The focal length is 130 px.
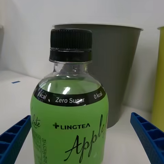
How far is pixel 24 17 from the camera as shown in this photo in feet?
1.94

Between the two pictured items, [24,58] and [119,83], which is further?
[24,58]

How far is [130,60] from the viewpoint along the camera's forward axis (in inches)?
11.23

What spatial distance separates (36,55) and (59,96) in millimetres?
591

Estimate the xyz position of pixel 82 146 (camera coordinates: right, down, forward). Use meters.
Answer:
(0.001, 0.043, 0.090)

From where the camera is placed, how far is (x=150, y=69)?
1.206ft

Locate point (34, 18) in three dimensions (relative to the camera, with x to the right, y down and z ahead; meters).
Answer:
(-0.200, -0.270, 0.556)

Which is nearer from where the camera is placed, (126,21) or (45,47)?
(126,21)

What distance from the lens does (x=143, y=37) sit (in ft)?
1.15

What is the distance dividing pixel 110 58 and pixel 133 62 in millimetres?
173

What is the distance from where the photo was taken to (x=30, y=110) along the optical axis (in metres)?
0.38

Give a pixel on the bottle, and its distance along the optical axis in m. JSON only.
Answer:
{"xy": [70, 123], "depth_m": 0.082}

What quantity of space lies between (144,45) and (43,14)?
39.9 cm

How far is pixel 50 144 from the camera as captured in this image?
0.293 ft

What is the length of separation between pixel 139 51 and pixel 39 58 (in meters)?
0.43

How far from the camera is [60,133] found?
0.09 m

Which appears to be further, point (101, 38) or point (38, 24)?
point (38, 24)

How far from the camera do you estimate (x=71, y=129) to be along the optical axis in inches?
3.29
